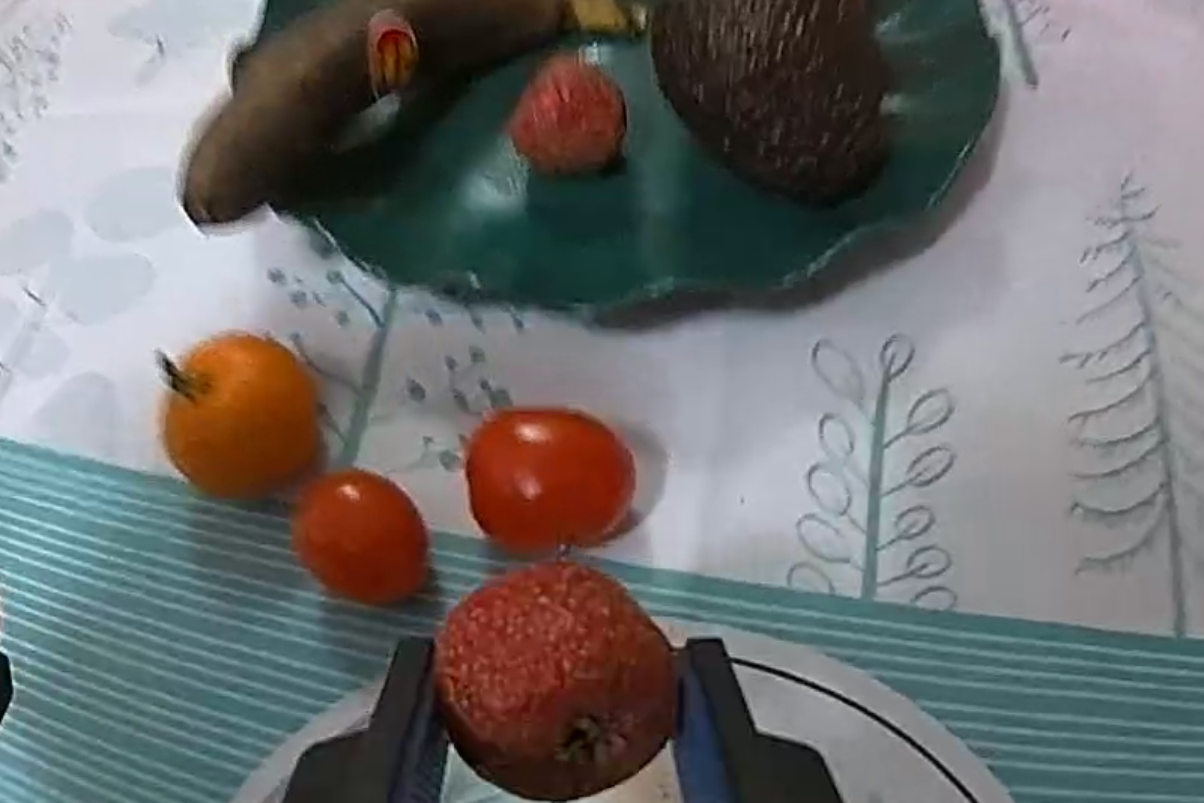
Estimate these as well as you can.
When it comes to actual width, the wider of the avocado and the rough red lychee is the avocado.
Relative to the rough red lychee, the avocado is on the right in the image.
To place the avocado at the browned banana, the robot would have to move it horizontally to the left in the image.
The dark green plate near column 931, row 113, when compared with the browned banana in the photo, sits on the right.
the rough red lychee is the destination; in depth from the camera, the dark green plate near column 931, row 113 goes closer
